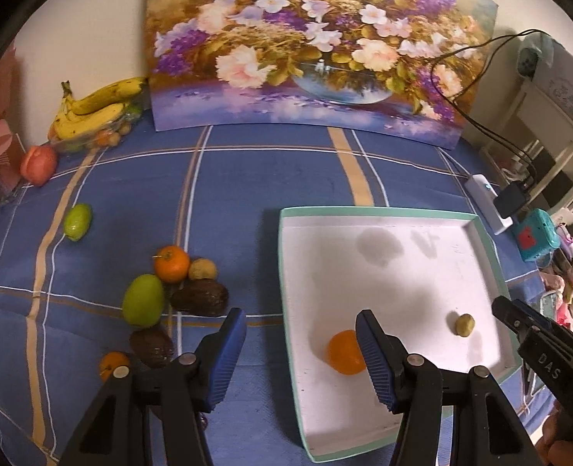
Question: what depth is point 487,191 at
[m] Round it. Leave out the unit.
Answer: 0.31

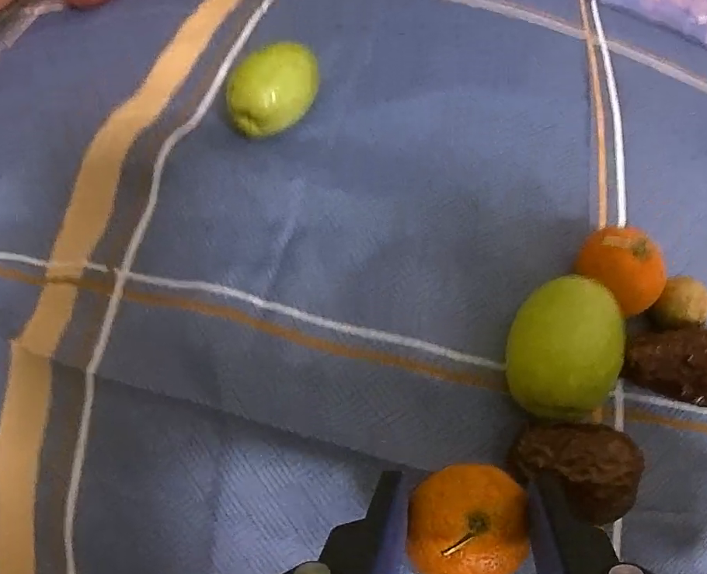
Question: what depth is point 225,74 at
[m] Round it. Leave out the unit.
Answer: 0.22

